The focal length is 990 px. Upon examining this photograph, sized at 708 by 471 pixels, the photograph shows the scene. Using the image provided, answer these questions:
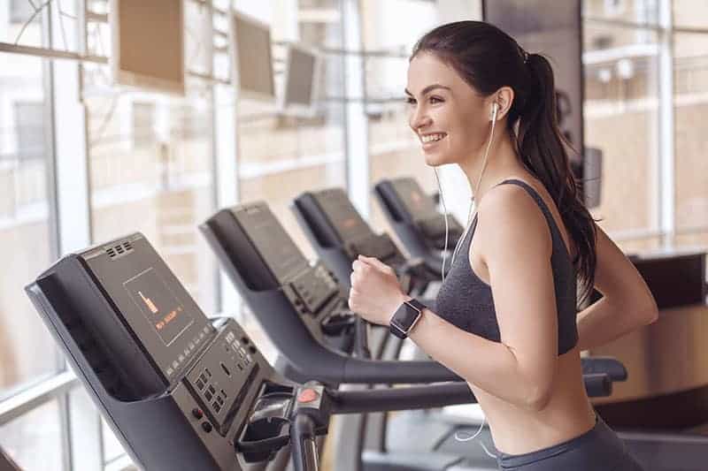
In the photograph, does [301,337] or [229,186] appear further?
[229,186]

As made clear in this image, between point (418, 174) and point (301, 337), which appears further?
point (418, 174)

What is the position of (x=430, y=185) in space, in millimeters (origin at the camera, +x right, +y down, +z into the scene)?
(600, -395, 7750)

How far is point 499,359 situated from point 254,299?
1143mm

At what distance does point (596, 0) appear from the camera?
8.75 metres

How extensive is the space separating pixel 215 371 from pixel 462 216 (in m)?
2.95

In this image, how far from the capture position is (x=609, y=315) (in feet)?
5.97

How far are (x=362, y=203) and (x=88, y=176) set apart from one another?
350 centimetres

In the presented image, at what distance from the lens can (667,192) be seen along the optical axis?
9.05 metres

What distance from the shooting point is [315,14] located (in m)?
6.64

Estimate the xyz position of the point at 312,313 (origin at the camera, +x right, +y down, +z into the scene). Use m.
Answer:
(-0.11, 0.20, 2.58)

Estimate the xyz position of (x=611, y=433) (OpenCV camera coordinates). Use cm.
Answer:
(42, 32, 162)

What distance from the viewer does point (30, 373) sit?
3.62 metres

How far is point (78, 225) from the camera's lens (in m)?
3.54

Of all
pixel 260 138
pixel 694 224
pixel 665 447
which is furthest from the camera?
pixel 694 224

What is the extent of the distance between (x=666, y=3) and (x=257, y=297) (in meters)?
7.21

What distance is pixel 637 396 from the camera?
3.69 meters

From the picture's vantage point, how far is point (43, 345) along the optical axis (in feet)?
11.9

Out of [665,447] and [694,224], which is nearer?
[665,447]

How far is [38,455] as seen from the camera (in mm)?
3568

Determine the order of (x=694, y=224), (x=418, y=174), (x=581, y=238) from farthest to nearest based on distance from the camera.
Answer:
(x=694, y=224) → (x=418, y=174) → (x=581, y=238)

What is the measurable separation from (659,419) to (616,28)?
5776 millimetres

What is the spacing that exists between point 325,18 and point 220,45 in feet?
4.71
